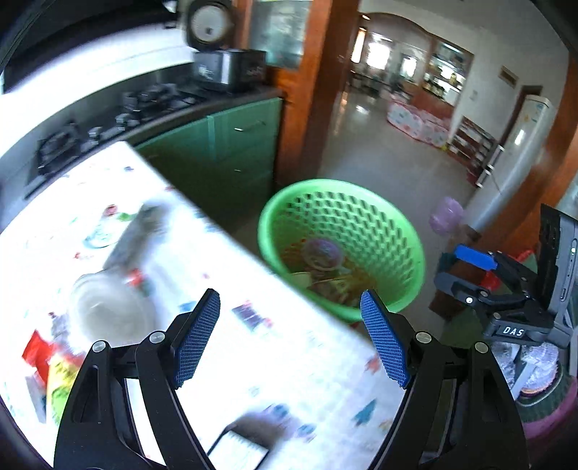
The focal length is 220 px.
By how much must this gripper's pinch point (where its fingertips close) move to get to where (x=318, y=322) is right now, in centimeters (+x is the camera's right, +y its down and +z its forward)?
(2.9, 5.8, 8.8)

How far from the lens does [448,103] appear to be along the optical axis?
2.910 metres

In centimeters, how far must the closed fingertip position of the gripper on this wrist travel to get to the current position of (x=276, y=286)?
11.3

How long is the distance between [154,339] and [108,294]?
0.559 ft

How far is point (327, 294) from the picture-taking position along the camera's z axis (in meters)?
0.374

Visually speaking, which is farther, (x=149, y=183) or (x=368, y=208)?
(x=368, y=208)

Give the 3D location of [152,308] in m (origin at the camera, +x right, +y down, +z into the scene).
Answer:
(-0.149, 0.080, 0.197)

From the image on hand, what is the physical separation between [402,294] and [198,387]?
0.939 ft

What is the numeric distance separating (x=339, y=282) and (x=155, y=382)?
382 mm

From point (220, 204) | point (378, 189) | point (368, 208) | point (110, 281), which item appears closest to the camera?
point (110, 281)

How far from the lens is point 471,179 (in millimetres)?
2546

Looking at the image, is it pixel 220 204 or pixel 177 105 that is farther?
pixel 220 204

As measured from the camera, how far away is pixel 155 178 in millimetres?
334

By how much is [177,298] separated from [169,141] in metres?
0.596

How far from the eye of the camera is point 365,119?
3084mm

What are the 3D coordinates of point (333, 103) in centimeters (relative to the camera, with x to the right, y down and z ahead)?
(23.2, -70.1, 104.5)

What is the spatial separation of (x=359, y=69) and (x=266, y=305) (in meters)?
6.125

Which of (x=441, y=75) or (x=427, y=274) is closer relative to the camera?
(x=427, y=274)

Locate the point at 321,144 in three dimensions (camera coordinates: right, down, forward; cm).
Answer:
(17.9, -51.8, 122.7)

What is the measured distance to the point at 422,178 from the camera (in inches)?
84.00

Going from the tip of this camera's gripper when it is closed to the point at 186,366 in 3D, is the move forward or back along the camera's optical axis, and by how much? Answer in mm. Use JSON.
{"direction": "back", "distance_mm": 63}

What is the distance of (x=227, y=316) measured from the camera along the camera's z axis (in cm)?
20.9

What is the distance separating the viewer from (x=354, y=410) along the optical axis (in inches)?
6.20

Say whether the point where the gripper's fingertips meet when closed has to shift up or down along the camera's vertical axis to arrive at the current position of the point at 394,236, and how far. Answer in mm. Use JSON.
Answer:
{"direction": "up", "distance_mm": 29}

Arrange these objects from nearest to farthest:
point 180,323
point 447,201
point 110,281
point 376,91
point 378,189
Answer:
point 180,323, point 110,281, point 447,201, point 378,189, point 376,91

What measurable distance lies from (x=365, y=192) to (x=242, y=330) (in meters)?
0.334

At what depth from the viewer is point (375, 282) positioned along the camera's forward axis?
0.436 m
